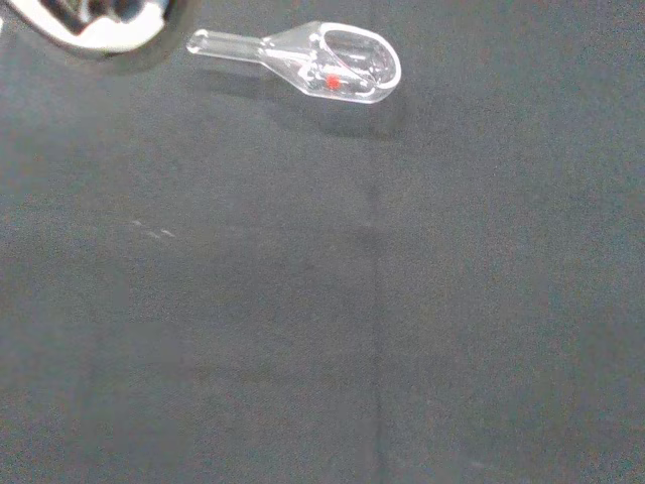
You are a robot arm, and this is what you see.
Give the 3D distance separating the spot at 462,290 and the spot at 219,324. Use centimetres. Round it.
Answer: 12 centimetres or so.
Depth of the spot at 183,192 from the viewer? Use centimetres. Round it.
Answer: The camera is 29 centimetres from the spot at 183,192.
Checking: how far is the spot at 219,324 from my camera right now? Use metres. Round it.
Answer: 0.27 metres or so.
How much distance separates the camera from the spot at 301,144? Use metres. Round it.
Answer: Its depth is about 0.31 metres.
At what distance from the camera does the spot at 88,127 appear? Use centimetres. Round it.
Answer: Approximately 29 centimetres.
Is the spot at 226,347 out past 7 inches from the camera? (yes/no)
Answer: Yes.
